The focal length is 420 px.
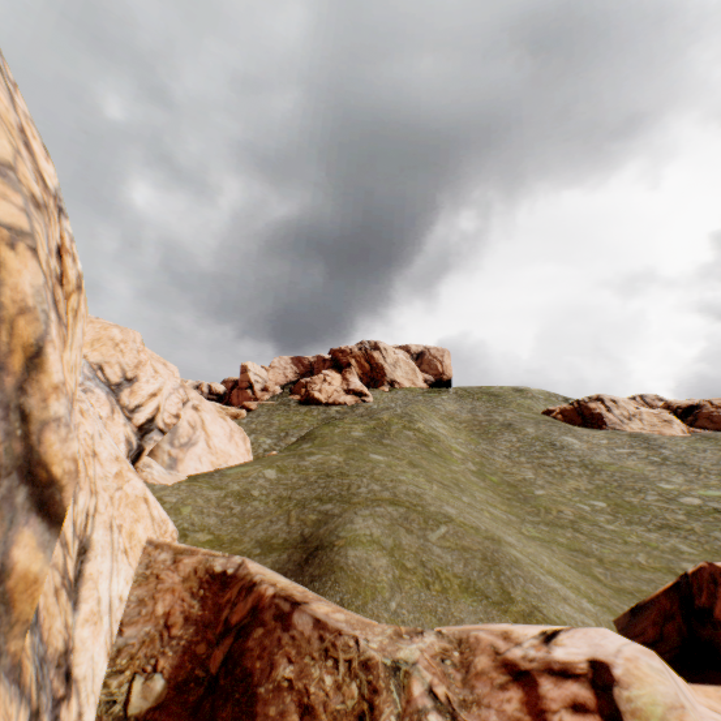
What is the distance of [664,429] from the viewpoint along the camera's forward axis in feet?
167

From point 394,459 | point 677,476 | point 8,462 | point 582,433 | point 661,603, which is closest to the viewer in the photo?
point 8,462

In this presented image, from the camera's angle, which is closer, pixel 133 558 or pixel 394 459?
pixel 133 558

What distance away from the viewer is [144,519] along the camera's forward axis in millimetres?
12721

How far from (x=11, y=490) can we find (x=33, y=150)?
4.86 metres

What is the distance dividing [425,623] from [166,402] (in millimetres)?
16898

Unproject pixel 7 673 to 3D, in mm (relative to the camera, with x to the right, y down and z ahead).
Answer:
(-3555, 3154, 4200)

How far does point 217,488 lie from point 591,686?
55.2ft

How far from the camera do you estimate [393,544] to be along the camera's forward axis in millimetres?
13113

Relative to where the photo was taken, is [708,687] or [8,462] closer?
[8,462]

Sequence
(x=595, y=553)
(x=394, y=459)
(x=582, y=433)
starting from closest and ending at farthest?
(x=595, y=553)
(x=394, y=459)
(x=582, y=433)

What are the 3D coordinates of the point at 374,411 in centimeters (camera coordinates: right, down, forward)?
(217, 773, 6279)

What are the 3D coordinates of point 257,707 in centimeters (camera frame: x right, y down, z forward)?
(-176, 594, 710)

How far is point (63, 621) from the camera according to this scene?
20.7ft

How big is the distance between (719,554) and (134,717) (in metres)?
23.5

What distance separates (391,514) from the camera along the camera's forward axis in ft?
50.2

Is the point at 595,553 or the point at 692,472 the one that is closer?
the point at 595,553

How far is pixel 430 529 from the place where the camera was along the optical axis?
14.4 m

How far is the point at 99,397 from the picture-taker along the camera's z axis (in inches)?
664

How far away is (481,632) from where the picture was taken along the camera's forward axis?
8153 millimetres

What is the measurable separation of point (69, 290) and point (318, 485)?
553 inches

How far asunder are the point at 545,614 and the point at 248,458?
77.6 feet

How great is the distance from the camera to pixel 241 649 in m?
8.08
